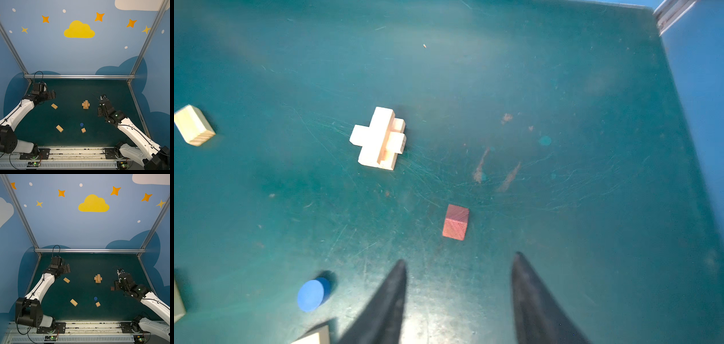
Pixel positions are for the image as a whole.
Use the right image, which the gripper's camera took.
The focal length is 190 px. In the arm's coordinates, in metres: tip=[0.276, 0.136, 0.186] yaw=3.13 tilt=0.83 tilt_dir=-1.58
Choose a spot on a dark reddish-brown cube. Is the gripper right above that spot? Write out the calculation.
Dark reddish-brown cube: pixel (455, 222)
Where the gripper would land: (447, 248)
Offset right in the image ≈ 0.011 m
Offset up in the image ≈ 0.030 m
Image right, in the arm's axes = (cos(yaw), sin(yaw)) = (cos(3.13), sin(3.13)) = (-1.000, 0.012)
Image up, in the arm's axes = (-sin(yaw), cos(yaw)) = (-0.012, -1.000)
Move = offset right × image right + offset up × image up = 0.011 × (-1.000, 0.012) + 0.030 × (-0.012, -1.000) = (-0.011, -0.030) m
Target = tip + move = (0.276, 0.136) + (-0.011, -0.030) = (0.265, 0.106) m
Distance to move = √((-0.011)² + (-0.030)²) = 0.032 m
Lined up (within 0.02 m)? 0.032 ≥ 0.02, so no
